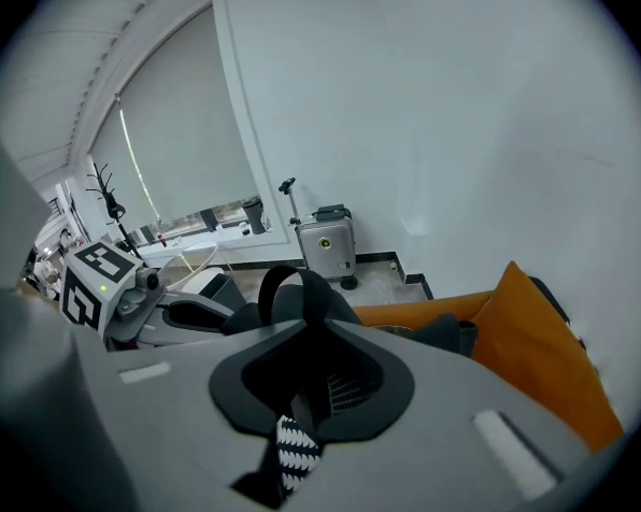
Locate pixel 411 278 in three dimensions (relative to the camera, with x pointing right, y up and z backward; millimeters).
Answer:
(669, -168, -1112)

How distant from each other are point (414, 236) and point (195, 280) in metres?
1.799

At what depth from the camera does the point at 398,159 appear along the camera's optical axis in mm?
882

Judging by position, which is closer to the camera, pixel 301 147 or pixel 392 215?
pixel 301 147

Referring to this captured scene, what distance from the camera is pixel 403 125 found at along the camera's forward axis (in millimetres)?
746

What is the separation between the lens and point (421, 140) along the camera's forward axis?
0.708 meters

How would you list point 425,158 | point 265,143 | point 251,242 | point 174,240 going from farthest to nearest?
point 174,240
point 251,242
point 265,143
point 425,158

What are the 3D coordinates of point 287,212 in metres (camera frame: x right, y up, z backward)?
(-0.256, 0.338, -1.226)

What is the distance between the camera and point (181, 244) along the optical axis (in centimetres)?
172.8

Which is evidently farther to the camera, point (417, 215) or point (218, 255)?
point (218, 255)

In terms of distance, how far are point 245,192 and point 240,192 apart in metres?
0.058

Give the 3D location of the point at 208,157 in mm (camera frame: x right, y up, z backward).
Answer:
(-1024, 882, -1157)

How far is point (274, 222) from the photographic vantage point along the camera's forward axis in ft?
4.231

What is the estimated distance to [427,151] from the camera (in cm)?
68.2

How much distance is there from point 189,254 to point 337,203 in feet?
5.665

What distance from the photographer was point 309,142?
2.943 feet

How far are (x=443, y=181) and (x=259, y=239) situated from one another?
139.9 cm

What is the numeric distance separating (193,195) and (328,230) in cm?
157.7

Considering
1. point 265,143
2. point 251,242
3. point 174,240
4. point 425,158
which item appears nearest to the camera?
point 425,158

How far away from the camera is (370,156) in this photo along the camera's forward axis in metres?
0.901

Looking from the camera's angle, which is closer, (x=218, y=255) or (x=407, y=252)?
(x=407, y=252)

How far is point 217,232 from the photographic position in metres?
1.660

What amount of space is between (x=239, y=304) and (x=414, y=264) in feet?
4.589
